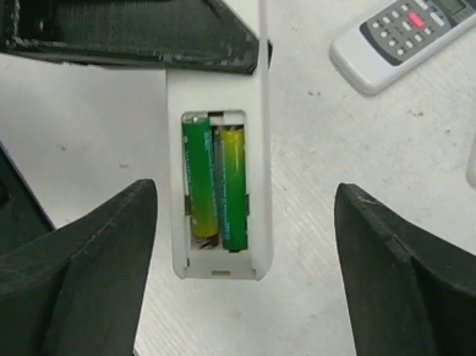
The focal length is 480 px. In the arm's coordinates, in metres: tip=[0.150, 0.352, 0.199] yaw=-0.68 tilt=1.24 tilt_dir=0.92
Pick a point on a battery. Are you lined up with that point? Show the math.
Battery: at (197, 127)
Where the gripper would land if it went straight down: (248, 209)
Offset right in the picture ≈ -0.017 m
Offset up in the picture ≈ 0.026 m
Picture right, in the arm's axes = (cos(yaw), sin(yaw)) = (cos(-0.68), sin(-0.68)) = (0.778, -0.629)
Picture up, in the arm's axes = (-sin(yaw), cos(yaw)) = (0.629, 0.778)
Move = offset right × picture right + offset up × picture up = -0.017 × (0.778, -0.629) + 0.026 × (0.629, 0.778) = (0.003, 0.031) m
Target = tip + move = (0.150, 0.352) + (0.003, 0.031) = (0.153, 0.383) m
Distance to move = √(0.003² + 0.031²) = 0.031 m
Lined up (within 0.02 m)? 0.031 ≥ 0.02, so no
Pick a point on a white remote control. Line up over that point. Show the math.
White remote control: at (422, 21)
Where the gripper would land if it went straight down: (248, 209)
Offset right in the picture ≈ 0.124 m
Offset up in the picture ≈ 0.182 m
Picture right, in the arm's axes = (cos(yaw), sin(yaw)) = (cos(-0.68), sin(-0.68)) = (0.778, -0.629)
Picture up, in the arm's axes = (-sin(yaw), cos(yaw)) = (0.629, 0.778)
Move = offset right × picture right + offset up × picture up = 0.124 × (0.778, -0.629) + 0.182 × (0.629, 0.778) = (0.211, 0.064) m
Target = tip + move = (0.150, 0.352) + (0.211, 0.064) = (0.361, 0.416) m
Distance to move = √(0.211² + 0.064²) = 0.220 m
Lined up already (within 0.02 m)? 0.220 ≥ 0.02, so no
